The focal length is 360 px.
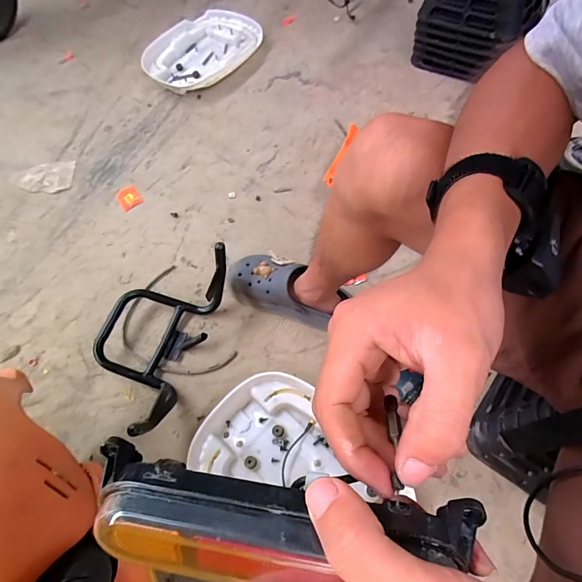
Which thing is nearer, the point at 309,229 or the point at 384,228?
the point at 384,228

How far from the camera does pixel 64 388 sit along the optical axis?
733 millimetres

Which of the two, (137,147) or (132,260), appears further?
(137,147)

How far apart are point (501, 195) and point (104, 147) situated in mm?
1095

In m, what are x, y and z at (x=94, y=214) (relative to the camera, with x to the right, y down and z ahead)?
(-0.482, -0.185, 0.938)

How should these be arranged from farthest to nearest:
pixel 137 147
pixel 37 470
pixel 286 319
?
pixel 137 147
pixel 286 319
pixel 37 470

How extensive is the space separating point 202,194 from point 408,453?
86.9cm

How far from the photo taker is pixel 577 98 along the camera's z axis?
0.257m

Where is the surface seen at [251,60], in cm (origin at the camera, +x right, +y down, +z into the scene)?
(-11.3, -67.7, 112.2)

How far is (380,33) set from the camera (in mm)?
1129

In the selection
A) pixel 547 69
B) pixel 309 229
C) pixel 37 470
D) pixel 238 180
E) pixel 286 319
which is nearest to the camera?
pixel 547 69

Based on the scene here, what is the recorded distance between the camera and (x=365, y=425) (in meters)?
0.170

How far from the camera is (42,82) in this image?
3.829ft

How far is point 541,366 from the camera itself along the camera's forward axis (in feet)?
1.145

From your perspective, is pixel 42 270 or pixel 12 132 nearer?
pixel 42 270

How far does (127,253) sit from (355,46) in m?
0.888

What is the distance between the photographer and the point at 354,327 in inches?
6.35

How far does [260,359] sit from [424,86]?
0.868m

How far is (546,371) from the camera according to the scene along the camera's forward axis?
347 mm

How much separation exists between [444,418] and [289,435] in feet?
1.745

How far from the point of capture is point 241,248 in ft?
2.714

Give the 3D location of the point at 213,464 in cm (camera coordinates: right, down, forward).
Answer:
(-12.9, 29.4, 60.4)

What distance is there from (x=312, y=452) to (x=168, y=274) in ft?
1.599
